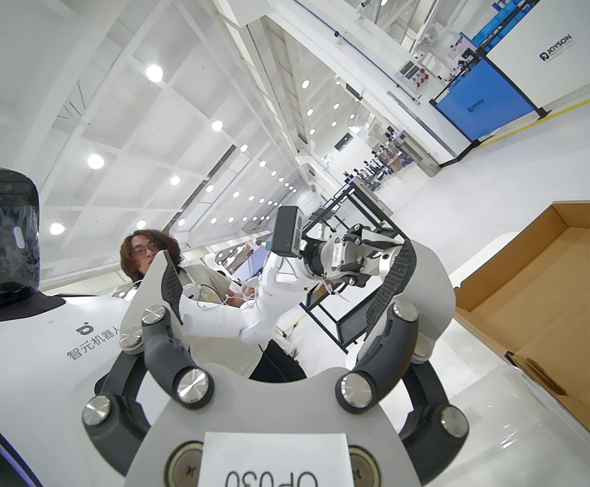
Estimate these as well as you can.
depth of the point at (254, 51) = 316 centimetres
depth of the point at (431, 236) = 253 centimetres
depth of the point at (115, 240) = 419 centimetres
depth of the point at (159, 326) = 8 centimetres
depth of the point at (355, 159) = 525 centimetres
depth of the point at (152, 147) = 343 centimetres
